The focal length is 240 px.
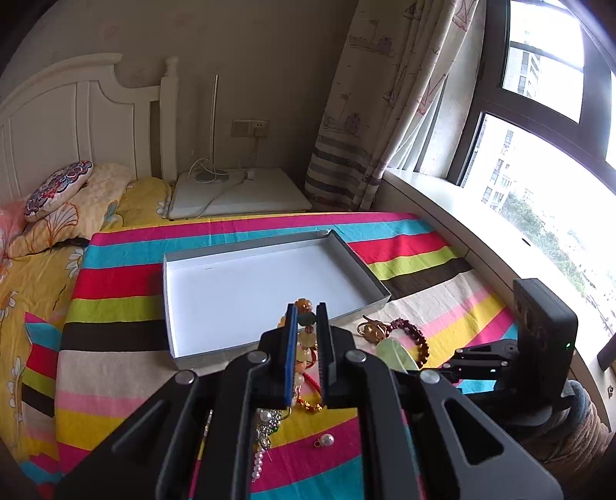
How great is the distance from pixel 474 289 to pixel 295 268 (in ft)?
1.273

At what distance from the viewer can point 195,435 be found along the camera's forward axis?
49 millimetres

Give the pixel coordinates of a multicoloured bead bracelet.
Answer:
(306, 339)

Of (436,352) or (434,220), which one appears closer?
(436,352)

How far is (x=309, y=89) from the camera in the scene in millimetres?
956

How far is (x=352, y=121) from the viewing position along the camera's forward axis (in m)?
0.806

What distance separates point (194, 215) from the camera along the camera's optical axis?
2.376 feet

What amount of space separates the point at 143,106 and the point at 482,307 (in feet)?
4.305

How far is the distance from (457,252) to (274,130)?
956 millimetres

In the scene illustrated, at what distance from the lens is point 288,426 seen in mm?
191

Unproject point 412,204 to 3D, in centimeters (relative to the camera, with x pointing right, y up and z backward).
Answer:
(32.4, 14.9, -66.9)

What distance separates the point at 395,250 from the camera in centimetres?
47.1

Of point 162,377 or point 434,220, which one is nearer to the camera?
point 162,377

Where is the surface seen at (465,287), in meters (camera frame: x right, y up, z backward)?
(0.327, -0.072, -0.408)

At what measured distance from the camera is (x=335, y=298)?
1.117ft

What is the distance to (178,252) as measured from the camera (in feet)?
1.029

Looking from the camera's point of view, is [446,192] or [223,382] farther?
[446,192]

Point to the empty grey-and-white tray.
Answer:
[181, 350]

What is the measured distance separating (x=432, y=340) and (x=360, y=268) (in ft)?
0.534
